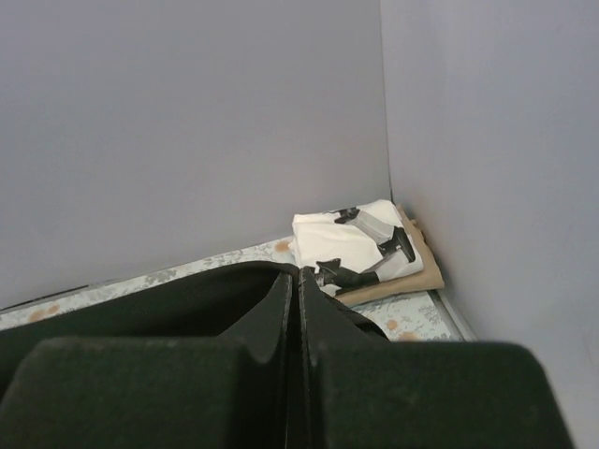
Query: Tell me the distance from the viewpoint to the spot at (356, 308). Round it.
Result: approximately 70 cm
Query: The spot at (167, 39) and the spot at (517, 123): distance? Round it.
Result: approximately 55 cm
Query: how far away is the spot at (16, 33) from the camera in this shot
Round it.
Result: approximately 58 cm
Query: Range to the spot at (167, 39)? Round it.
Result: approximately 62 cm
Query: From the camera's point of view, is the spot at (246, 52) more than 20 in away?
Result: yes
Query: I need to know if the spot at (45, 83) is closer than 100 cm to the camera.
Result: yes
